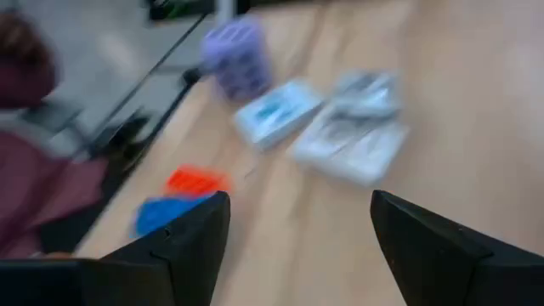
Compute the norm of the vector from the surface at (386, 70) to the surface at (214, 48).
Answer:
21.8 cm
Give me the range from the camera to the surface at (386, 70).
Answer:
34.7 cm
Find the depth of the surface at (326, 31).
Answer:
44.8 cm
Compare the surface at (108, 146) with the surface at (415, 191): which one is closer to the camera?
Answer:
the surface at (415, 191)
Between the surface at (415, 191) and the surface at (326, 31), how far is it?
Answer:
31.7 cm
nearer the camera? the surface at (366, 160) or the surface at (377, 13)
Answer:
the surface at (366, 160)
